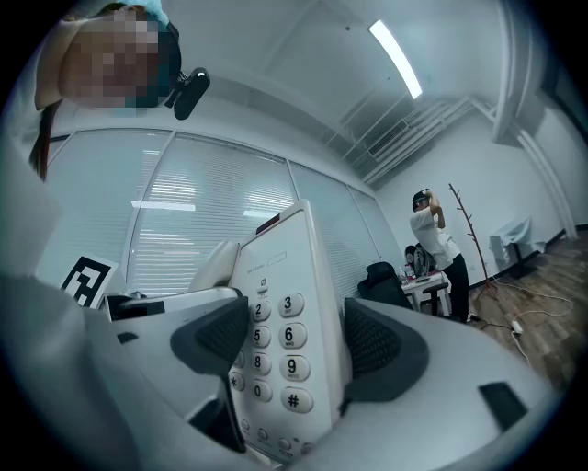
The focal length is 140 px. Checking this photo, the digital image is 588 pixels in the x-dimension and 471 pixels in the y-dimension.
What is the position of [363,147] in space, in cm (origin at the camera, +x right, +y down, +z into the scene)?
(137.5, -172.3, 240.4)

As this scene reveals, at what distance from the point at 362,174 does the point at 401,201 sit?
978mm

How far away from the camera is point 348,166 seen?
249.7 centimetres

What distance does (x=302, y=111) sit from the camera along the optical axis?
1.725 m

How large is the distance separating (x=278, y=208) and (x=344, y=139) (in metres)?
2.266

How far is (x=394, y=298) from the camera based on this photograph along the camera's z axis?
38.55 inches

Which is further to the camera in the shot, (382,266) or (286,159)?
(286,159)

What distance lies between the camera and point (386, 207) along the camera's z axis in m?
2.515

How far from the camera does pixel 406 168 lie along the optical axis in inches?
87.74

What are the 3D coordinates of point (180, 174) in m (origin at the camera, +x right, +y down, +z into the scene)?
(-0.748, -0.373, 0.701)

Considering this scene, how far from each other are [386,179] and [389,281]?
7.972ft

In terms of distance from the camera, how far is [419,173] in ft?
6.604

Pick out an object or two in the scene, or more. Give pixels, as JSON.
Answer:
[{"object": "keypad", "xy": [275, 350]}]

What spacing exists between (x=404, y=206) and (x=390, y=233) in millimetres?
610

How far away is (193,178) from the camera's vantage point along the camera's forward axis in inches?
29.24

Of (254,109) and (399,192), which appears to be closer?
(254,109)

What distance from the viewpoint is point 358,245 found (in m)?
1.408

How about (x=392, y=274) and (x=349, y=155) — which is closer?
(x=392, y=274)
